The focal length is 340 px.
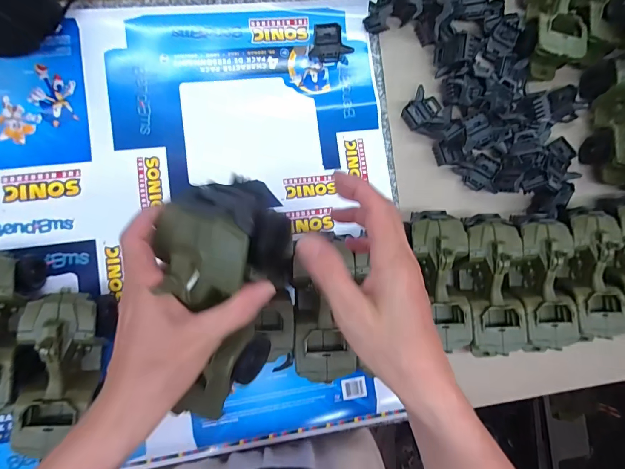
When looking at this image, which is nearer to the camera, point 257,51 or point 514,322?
point 514,322

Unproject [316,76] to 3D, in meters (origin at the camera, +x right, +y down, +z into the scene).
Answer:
(0.005, -0.239, 0.518)

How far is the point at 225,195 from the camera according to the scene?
9.17 inches

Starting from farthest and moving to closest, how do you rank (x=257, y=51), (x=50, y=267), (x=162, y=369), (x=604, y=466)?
1. (x=604, y=466)
2. (x=257, y=51)
3. (x=50, y=267)
4. (x=162, y=369)

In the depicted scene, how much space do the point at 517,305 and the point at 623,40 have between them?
42.4 cm

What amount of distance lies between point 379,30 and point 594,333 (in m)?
0.530

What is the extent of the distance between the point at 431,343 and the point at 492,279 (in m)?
0.303

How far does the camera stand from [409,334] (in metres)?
0.204

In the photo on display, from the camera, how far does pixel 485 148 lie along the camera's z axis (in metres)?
0.513

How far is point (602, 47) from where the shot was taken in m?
0.515

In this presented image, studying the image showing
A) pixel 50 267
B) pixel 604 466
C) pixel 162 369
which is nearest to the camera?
pixel 162 369

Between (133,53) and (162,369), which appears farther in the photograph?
(133,53)

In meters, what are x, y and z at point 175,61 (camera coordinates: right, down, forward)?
(-0.197, -0.249, 0.492)

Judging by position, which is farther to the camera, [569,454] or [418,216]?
[569,454]

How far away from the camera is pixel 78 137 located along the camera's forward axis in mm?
467

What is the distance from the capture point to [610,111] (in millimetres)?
535

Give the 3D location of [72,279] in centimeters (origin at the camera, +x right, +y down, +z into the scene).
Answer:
(-31.8, 6.0, 45.2)

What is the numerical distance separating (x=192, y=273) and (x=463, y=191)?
447 mm

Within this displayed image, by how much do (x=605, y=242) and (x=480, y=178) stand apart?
0.183 metres

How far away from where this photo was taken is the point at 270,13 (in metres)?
0.515

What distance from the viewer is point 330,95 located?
1.699 feet

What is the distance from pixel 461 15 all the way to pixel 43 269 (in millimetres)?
694

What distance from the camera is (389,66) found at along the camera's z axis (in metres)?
0.525
